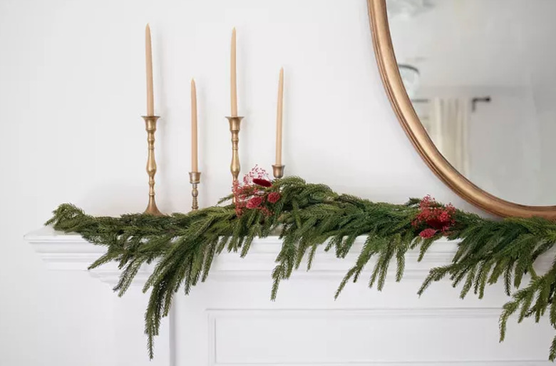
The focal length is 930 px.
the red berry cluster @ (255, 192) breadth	0.12 meters
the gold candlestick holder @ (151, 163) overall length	0.24 meters
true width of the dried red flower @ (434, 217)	0.10 meters
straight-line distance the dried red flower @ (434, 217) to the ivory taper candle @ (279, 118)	0.44 meters
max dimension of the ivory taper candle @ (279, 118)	0.24 meters
